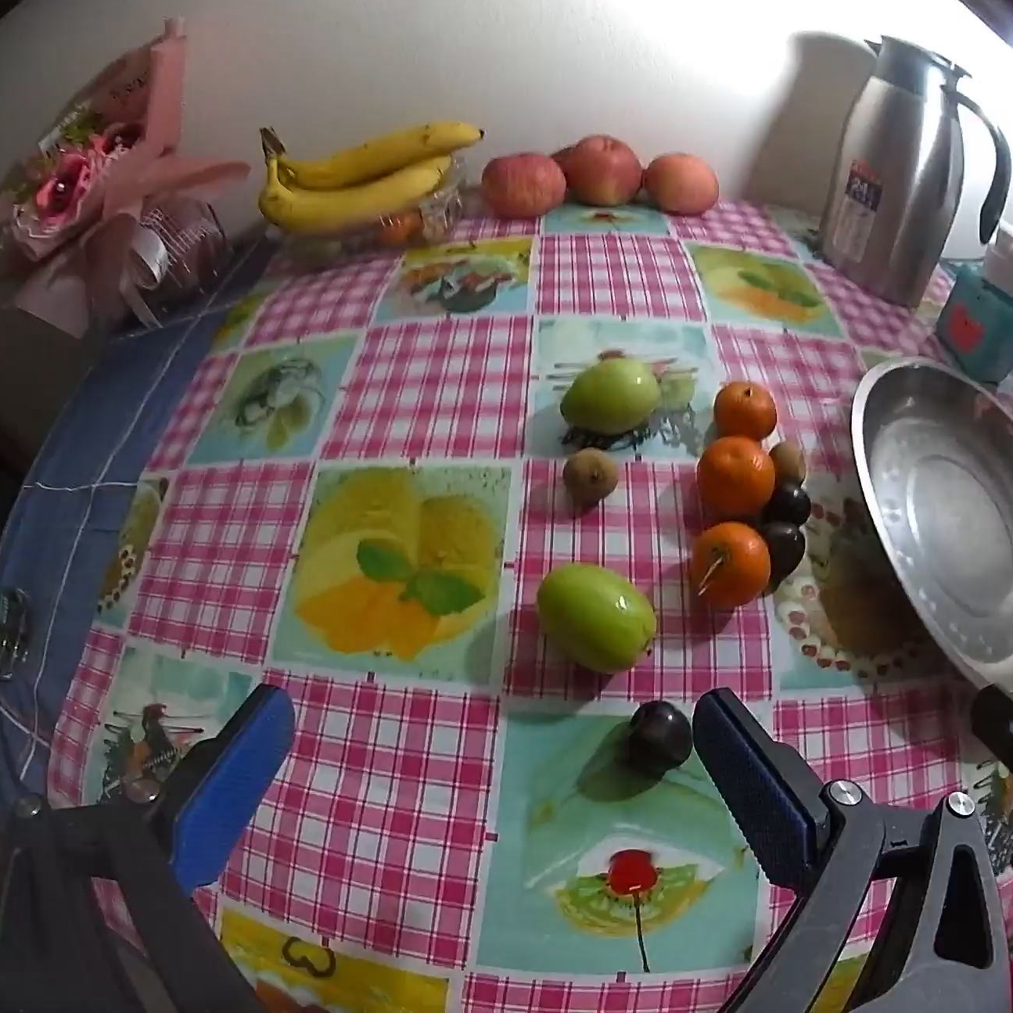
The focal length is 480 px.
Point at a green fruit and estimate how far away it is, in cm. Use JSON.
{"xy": [591, 612], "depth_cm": 17.9}
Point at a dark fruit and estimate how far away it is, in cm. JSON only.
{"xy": [787, 506], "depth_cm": 20.1}
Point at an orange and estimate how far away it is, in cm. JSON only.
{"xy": [735, 471], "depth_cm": 20.1}
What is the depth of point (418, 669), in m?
0.214
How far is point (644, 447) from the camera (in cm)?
25.0
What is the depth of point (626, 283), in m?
0.312
